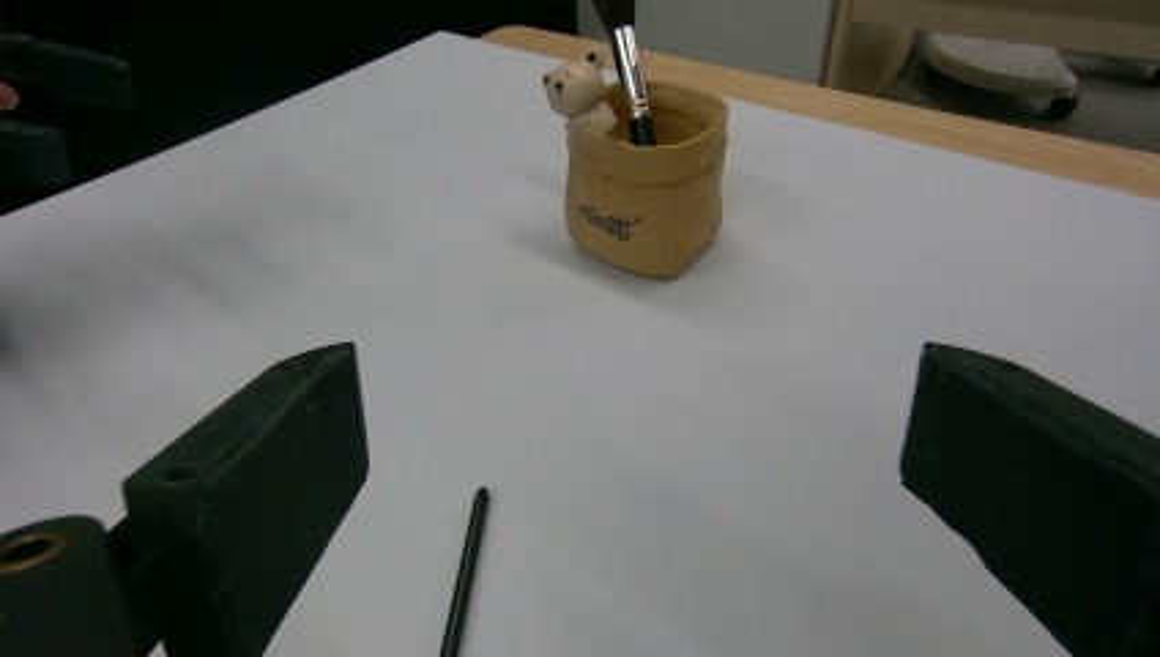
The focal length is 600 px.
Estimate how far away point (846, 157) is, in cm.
38.2
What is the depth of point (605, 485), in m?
0.230
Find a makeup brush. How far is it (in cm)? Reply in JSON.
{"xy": [622, 34], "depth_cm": 29.7}
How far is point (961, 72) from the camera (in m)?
1.617
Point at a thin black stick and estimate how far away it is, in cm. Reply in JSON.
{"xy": [458, 617], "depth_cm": 19.7}
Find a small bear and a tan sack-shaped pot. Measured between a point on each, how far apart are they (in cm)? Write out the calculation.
Small bear: pixel (573, 83), depth ~ 26.6 cm
Tan sack-shaped pot: pixel (641, 198), depth ~ 27.8 cm
Gap in the image plane ~ 5.8 cm
Depth gap = 27.8 - 26.6 = 1.2 cm
Distance = sqrt(gap in the image plane**2 + depth gap**2) = sqrt(5.8**2 + 1.2**2) = 5.9 cm
